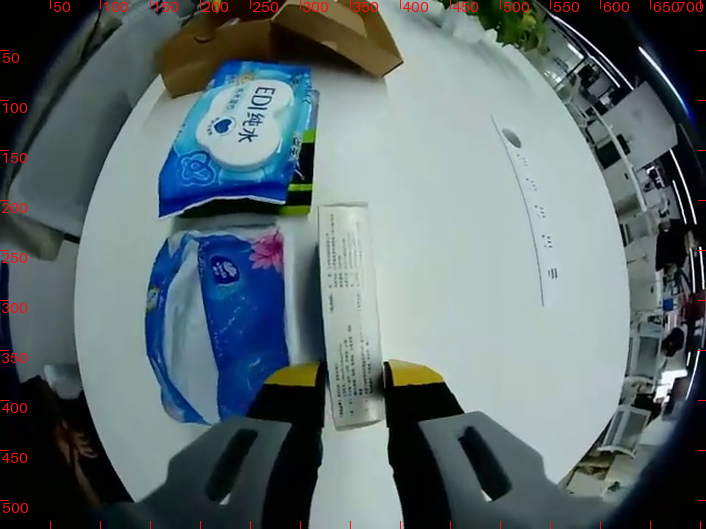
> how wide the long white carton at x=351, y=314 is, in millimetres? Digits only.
28
